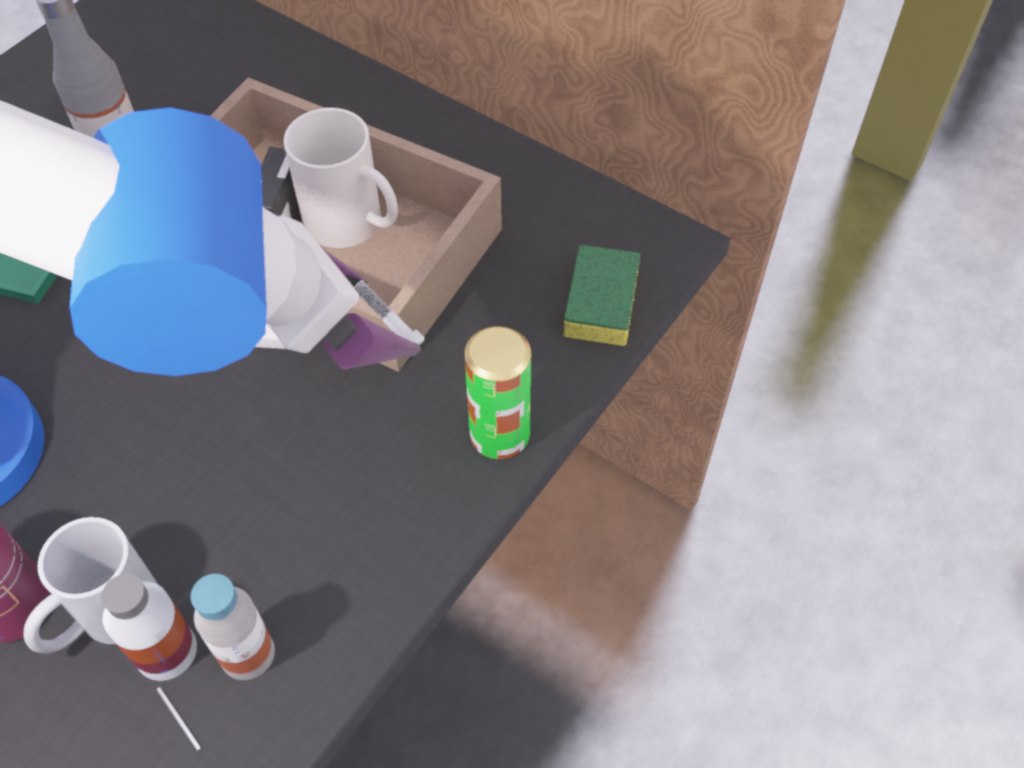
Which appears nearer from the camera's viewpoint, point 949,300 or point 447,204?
point 447,204

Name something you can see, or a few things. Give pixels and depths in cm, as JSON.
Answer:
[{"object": "mug", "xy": [339, 188], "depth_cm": 104.7}]

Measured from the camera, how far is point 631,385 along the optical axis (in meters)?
1.648

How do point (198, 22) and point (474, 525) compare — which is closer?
point (474, 525)

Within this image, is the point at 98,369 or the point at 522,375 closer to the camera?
the point at 522,375

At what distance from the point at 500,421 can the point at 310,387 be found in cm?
20.6

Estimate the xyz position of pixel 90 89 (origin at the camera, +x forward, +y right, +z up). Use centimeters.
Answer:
(104.3, -39.8, 27.8)

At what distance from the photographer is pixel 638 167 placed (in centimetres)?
129.6

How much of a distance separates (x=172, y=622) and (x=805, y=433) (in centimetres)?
130.7

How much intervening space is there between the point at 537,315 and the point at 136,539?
0.419 meters

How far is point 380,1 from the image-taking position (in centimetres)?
136.5

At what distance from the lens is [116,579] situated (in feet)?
2.612

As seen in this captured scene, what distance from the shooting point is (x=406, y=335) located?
2.983 ft

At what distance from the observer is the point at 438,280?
3.390 ft

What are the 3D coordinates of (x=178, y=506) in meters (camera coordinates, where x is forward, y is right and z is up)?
(0.959, -0.289, -0.106)

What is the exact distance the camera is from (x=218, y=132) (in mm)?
659

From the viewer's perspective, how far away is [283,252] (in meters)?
0.700

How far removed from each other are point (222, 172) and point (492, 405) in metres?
0.335
